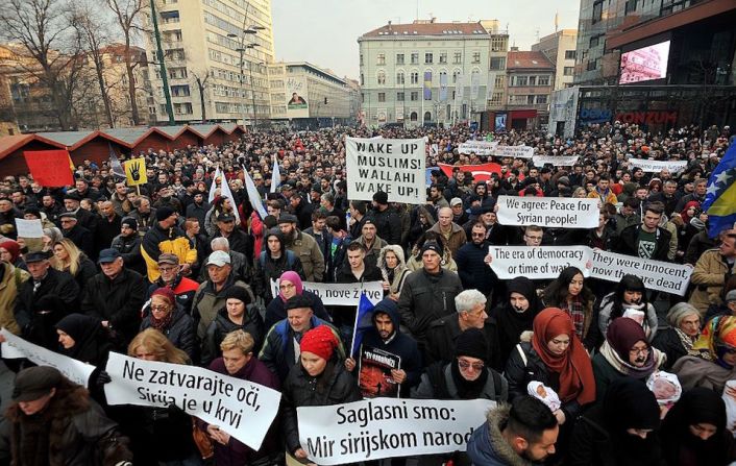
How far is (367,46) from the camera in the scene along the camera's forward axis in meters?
79.6

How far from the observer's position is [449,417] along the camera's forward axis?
2.71 meters

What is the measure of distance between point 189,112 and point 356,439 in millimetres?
74045

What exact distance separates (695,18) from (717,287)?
31.5 m

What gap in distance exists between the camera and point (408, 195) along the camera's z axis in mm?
6281

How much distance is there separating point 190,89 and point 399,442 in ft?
241

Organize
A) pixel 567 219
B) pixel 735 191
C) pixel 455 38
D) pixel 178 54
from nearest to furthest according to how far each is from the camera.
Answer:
pixel 735 191 < pixel 567 219 < pixel 178 54 < pixel 455 38

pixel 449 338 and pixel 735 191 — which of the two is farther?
pixel 735 191

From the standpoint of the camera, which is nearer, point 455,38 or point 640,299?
point 640,299

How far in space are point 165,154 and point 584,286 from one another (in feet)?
68.6

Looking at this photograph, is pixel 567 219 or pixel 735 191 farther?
pixel 567 219

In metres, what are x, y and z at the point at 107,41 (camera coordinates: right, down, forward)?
(-20.89, -15.41, 33.16)

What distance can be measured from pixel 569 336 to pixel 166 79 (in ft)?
76.5

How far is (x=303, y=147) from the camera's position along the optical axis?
27750 millimetres

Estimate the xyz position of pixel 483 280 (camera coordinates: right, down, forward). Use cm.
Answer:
(145, 60, 518)

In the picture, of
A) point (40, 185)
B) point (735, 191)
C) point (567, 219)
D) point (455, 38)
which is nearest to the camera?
point (735, 191)

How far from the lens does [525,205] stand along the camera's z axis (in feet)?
18.7

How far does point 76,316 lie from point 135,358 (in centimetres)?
61

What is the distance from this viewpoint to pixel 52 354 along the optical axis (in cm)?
296

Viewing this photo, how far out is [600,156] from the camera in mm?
14484

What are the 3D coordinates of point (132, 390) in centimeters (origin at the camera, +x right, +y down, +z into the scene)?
(-165, 110, 290)

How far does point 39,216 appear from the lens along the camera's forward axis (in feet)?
23.1

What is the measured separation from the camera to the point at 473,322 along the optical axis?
10.9 feet
